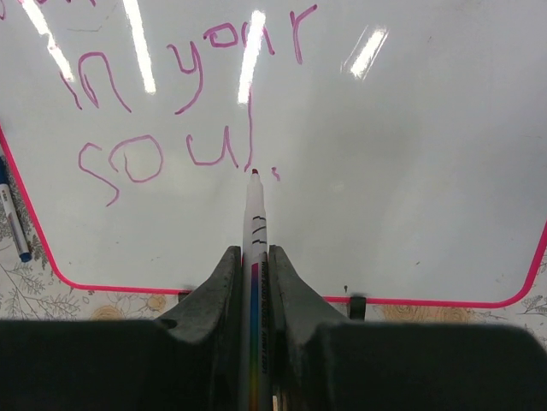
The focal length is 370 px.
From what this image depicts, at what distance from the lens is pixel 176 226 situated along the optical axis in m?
0.306

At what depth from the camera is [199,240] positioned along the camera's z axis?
31.1 cm

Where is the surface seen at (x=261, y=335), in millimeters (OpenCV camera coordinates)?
(-3, 35, 99)

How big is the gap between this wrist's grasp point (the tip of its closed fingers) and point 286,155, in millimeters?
132

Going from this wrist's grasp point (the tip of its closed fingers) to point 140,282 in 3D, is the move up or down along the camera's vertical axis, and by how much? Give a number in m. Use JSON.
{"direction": "down", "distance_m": 0.052}

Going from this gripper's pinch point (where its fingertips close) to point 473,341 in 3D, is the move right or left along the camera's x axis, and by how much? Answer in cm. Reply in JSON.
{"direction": "right", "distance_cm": 2.5}

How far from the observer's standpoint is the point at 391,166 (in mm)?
265

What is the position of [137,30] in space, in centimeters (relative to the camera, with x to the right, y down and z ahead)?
(-8.9, -11.3, 23.6)

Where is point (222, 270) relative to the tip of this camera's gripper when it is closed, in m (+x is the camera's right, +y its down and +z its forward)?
(-0.008, 0.000, -0.036)

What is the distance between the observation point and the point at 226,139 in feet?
0.871

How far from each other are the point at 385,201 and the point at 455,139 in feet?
0.205

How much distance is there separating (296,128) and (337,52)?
0.054 meters

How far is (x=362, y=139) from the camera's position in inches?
10.14

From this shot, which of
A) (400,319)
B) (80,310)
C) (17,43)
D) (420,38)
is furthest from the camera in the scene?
(80,310)

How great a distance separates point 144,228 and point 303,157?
14.9cm

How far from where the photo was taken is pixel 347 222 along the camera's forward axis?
290 millimetres

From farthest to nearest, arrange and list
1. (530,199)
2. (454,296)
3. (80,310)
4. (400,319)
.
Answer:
(80,310) → (400,319) → (454,296) → (530,199)

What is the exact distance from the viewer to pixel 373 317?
0.339 meters

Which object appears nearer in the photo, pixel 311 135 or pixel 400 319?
pixel 311 135

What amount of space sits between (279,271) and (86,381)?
0.084 meters

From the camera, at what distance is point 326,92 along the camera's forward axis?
244 millimetres

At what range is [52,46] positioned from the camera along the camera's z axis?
0.245m

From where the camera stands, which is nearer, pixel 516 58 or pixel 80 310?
pixel 516 58

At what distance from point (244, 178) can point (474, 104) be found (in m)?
0.161

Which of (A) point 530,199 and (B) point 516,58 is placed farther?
(A) point 530,199

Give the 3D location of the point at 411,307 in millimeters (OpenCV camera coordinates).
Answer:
(125, 93, 339)

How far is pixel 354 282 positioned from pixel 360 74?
0.557ft
